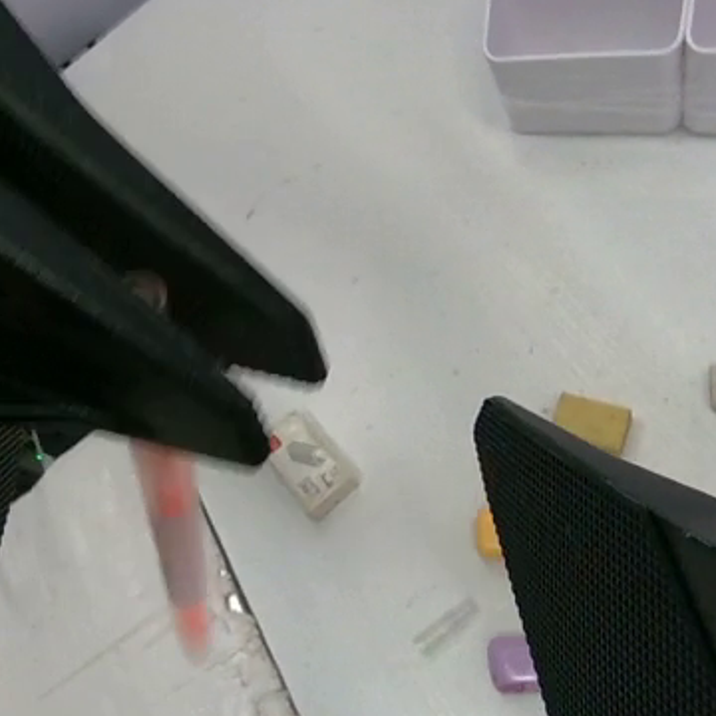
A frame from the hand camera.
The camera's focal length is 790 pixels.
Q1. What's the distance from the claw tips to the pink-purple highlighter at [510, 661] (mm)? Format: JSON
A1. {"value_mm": 264}

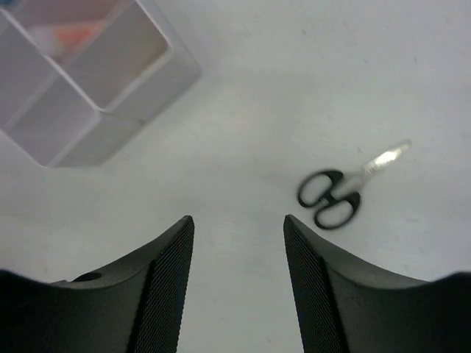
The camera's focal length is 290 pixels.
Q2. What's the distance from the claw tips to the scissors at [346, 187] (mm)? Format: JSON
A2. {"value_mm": 170}

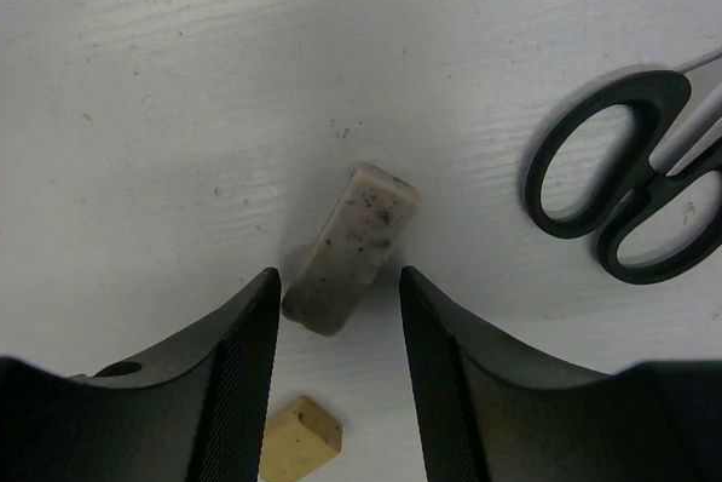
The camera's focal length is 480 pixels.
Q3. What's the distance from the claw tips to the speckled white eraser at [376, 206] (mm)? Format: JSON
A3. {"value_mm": 28}

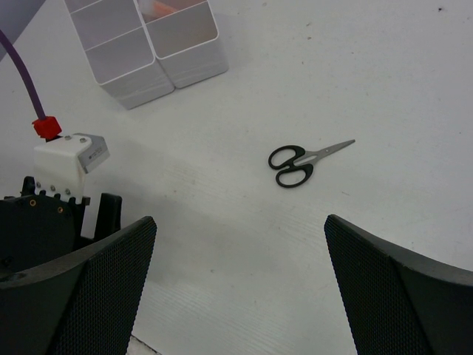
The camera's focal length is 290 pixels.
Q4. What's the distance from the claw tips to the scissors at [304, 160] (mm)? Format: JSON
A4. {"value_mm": 257}

